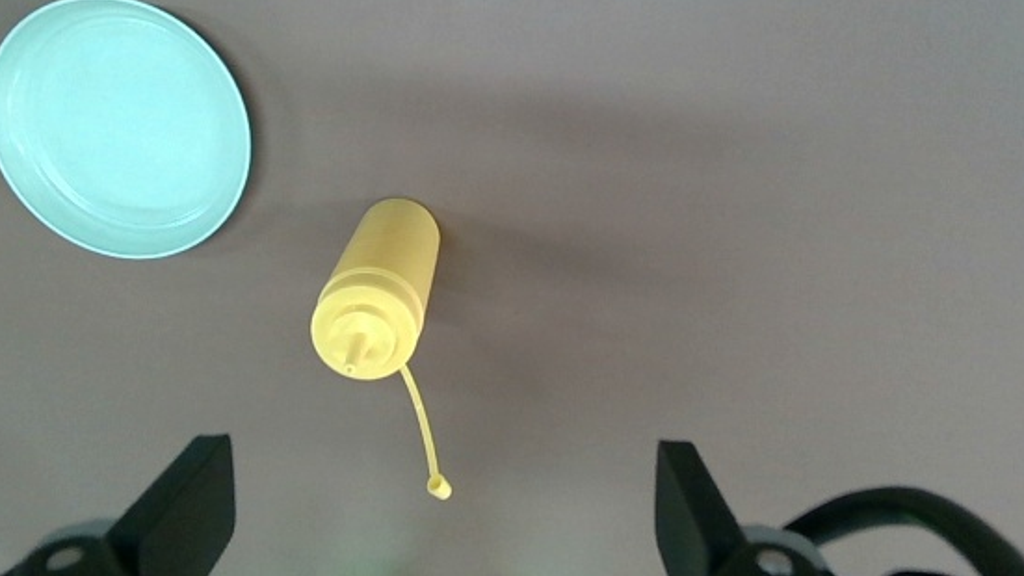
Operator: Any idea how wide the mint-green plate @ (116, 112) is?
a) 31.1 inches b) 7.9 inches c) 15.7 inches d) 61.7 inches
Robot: b)
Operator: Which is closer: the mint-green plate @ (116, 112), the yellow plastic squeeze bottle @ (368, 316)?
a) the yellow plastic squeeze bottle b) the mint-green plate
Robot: a)
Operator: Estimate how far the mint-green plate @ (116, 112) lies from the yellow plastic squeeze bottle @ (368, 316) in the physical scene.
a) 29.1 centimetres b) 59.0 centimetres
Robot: a)
